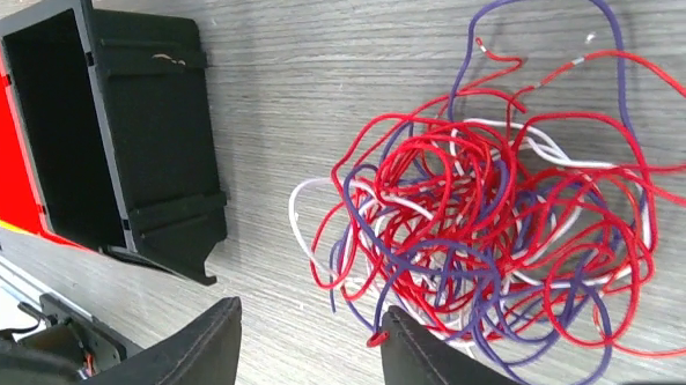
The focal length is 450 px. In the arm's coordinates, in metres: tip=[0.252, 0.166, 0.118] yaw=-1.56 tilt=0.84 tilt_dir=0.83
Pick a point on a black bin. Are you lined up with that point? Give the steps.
Black bin: pixel (105, 83)
Where the gripper would land if it went straight down: (443, 239)
Error right in the image ≈ -0.157 m
Error up in the image ≈ 0.072 m
Image right, in the arm's axes = (cos(yaw), sin(yaw)) = (cos(-1.56), sin(-1.56)) = (0.011, -1.000)
Image up, in the arm's axes = (-sin(yaw), cos(yaw)) = (1.000, 0.011)
Move = error right * image right + error up * image up = -0.157 * (0.011, -1.000) + 0.072 * (1.000, 0.011) = (0.070, 0.158) m
Target = tip + move = (0.252, 0.166) + (0.070, 0.158) = (0.322, 0.324) m
Distance to move = sqrt(0.070^2 + 0.158^2) = 0.173 m
Lined up (within 0.02 m)? 0.173 >= 0.02, so no
